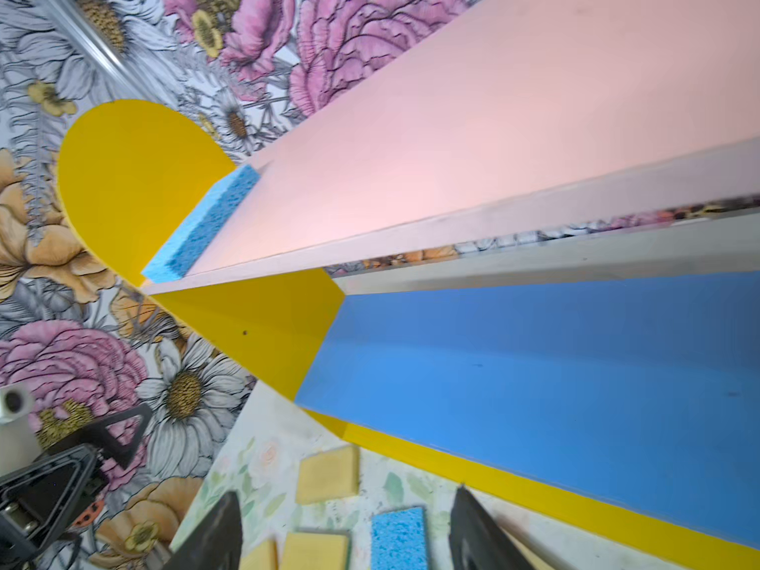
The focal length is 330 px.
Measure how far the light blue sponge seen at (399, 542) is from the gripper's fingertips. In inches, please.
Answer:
16.2
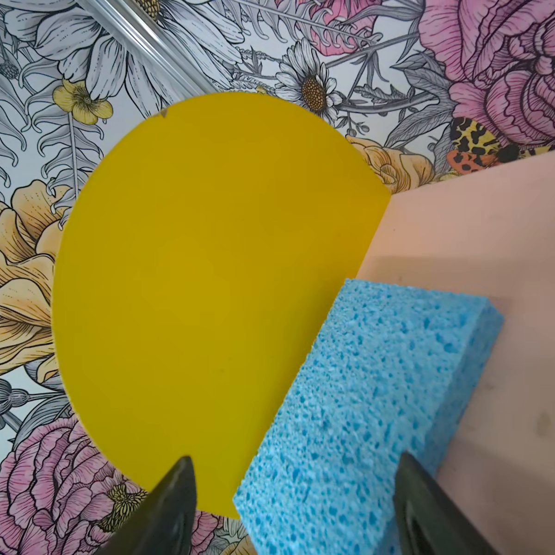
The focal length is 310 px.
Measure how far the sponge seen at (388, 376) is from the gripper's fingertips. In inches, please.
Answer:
2.0
